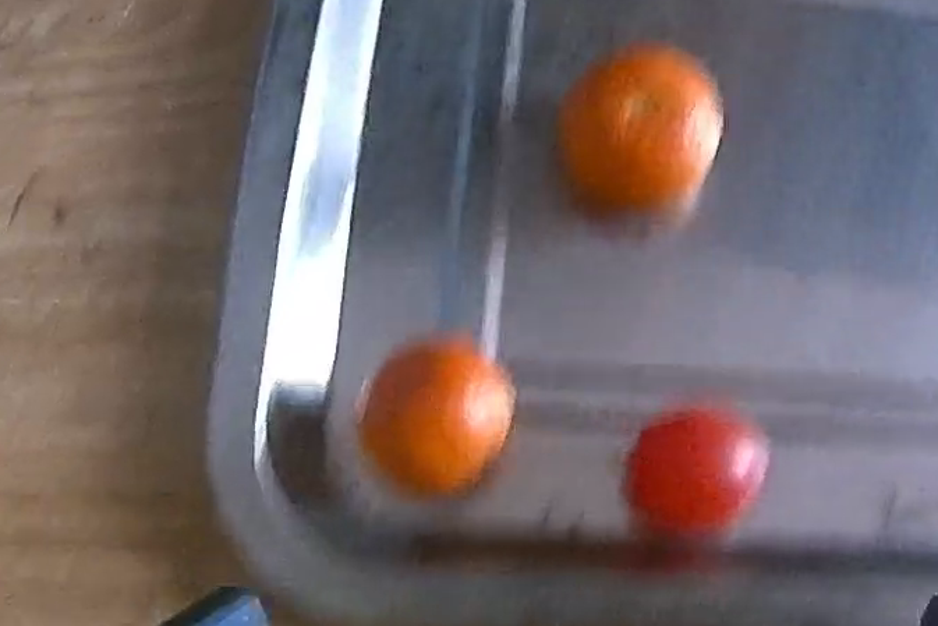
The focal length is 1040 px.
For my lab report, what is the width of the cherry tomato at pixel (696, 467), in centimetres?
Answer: It's about 2.5 centimetres across.
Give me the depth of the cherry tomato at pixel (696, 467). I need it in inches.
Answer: 7.5 inches or so.
